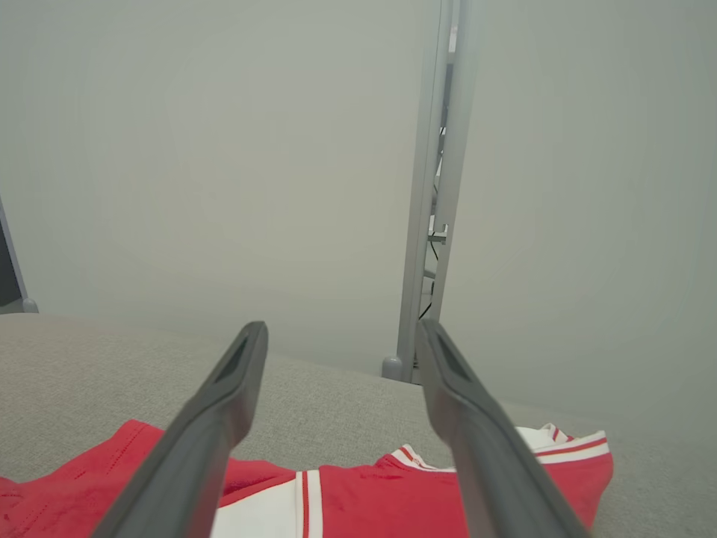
Query: Which one is closer to the lens, the point at (434, 157) or the point at (13, 350), in this image?
Result: point at (13, 350)
Query: Which one is closer to the lens, the point at (274, 186) or the point at (565, 449), in this image?
Result: point at (565, 449)
Query: Which one is closer to the lens, the point at (336, 81) or the point at (320, 317), in this image?
Result: point at (336, 81)
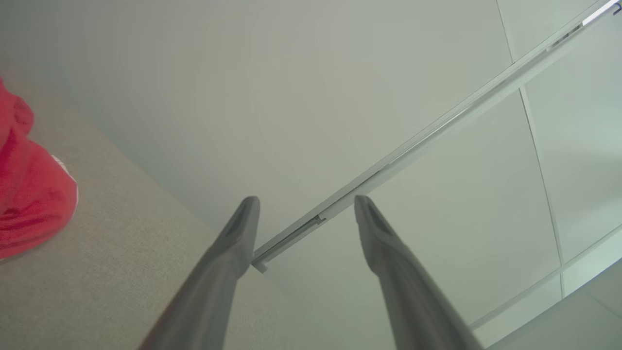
Query: Which one is closer to the lens, the point at (435, 210) or the point at (116, 313), in this image?
Result: point at (116, 313)
Query: Which one is closer to the lens, the point at (569, 260) or the point at (67, 261), in this image?
Result: point at (67, 261)
